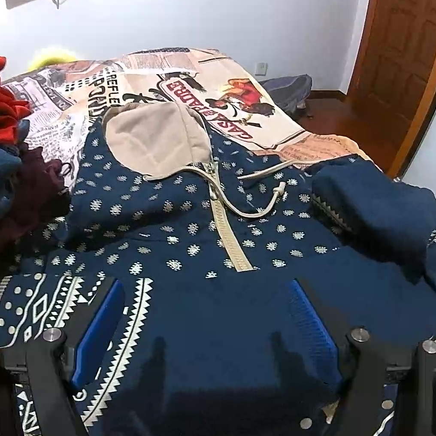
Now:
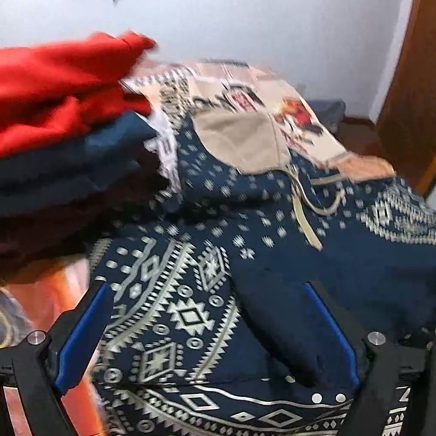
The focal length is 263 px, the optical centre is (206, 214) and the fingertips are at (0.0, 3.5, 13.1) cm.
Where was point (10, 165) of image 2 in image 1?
out of view
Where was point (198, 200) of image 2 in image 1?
[86, 225]
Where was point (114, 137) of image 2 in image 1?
out of view
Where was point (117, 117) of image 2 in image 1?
out of view
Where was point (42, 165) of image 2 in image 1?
out of view
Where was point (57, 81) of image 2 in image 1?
out of view
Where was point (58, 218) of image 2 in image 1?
out of view
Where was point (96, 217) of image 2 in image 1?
out of view
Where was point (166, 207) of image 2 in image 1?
[58, 236]
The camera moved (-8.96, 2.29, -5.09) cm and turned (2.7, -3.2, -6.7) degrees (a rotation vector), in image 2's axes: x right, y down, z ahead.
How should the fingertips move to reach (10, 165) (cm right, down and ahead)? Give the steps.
Match in image 1: out of view, so can't triangulate
Estimated depth ≈ 16.5 cm
Right of the camera ≈ -15.7 cm
Down from the camera ≈ -3.9 cm
From the fingertips = (right, down, depth) - fingertips = (-15.7, -3.9, 16.5) - (0.0, 3.5, 13.1) = (-15.7, -7.4, 3.4) cm
Between the fingers? no
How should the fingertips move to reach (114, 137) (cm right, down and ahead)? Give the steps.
Match in image 1: out of view, so can't triangulate
Estimated depth ≈ 20.6 cm
Right of the camera ≈ -7.8 cm
Down from the camera ≈ -6.4 cm
From the fingertips = (right, down, depth) - fingertips = (-7.8, -6.4, 20.6) - (0.0, 3.5, 13.1) = (-7.8, -9.9, 7.5) cm
Between the fingers? no
